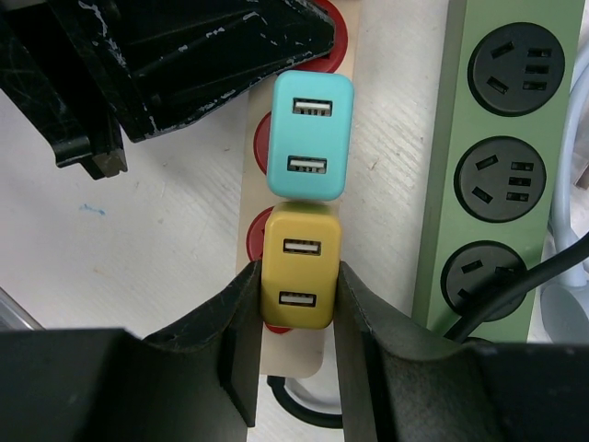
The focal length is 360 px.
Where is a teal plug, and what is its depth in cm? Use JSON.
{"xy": [314, 101], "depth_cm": 11.6}
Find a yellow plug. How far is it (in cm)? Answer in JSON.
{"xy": [304, 232], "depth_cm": 12.1}
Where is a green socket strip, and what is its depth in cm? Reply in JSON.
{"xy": [510, 50], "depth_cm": 14.6}
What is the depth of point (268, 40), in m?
0.131
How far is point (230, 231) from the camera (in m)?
0.200
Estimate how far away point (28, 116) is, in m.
0.093
